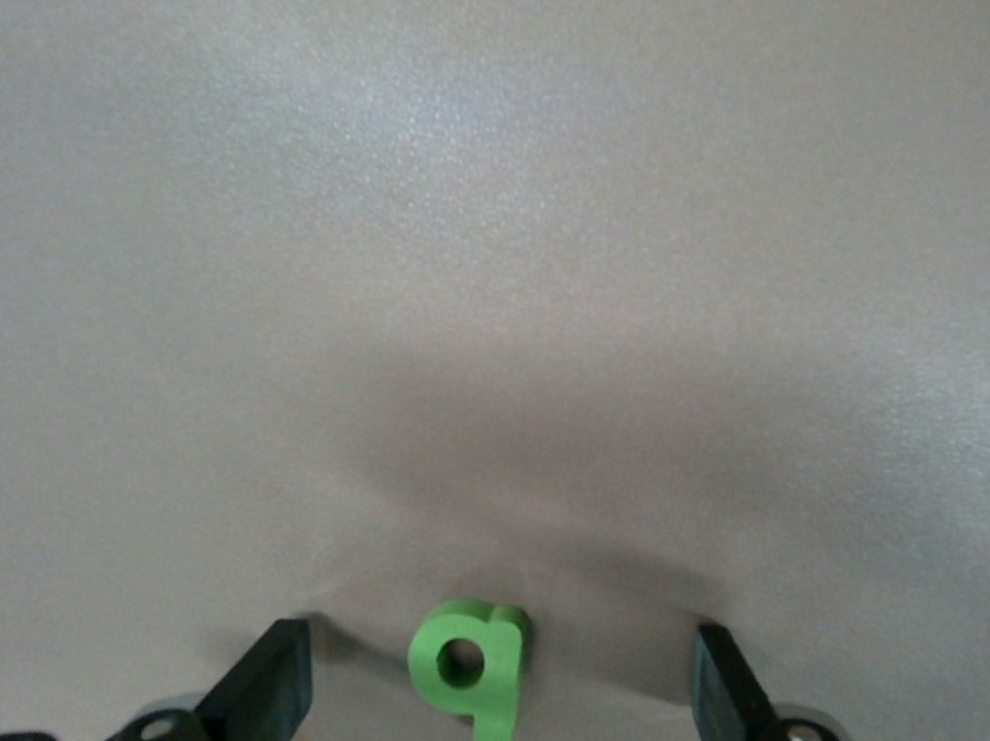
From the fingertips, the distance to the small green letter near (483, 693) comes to 2.3 cm.
